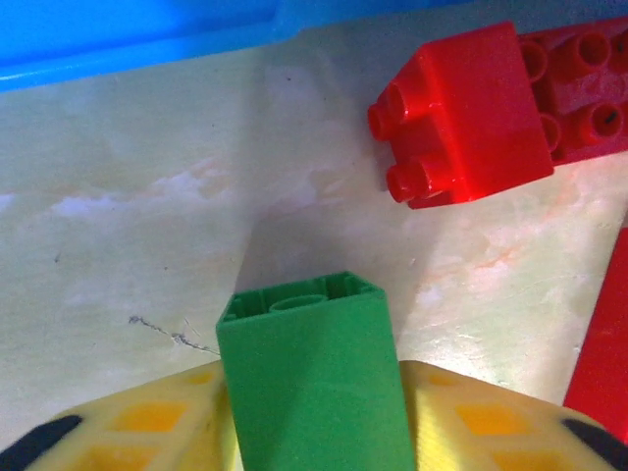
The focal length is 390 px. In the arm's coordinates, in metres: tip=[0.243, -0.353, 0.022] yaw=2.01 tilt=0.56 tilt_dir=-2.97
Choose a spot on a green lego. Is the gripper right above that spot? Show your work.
Green lego: pixel (309, 378)
Going straight down, the gripper lands at: (318, 355)
Offset right in the picture ~ -0.005 m
Offset up in the picture ~ 0.003 m
Picture right, in the arm's axes = (cos(yaw), sin(yaw)) = (cos(2.01), sin(2.01)) = (-0.425, 0.905)
Picture up, in the arm's axes = (-sin(yaw), cos(yaw)) = (-0.905, -0.425)
Move = offset right * picture right + offset up * picture up = -0.005 * (-0.425, 0.905) + 0.003 * (-0.905, -0.425) = (-0.001, -0.006) m
Goal = tip + move = (0.243, -0.353) + (-0.001, -0.006) = (0.242, -0.359) m
Length of the move = sqrt((-0.001)**2 + (-0.006)**2) = 0.006 m
Lined up (within 0.02 m)? 0.006 < 0.02, so yes
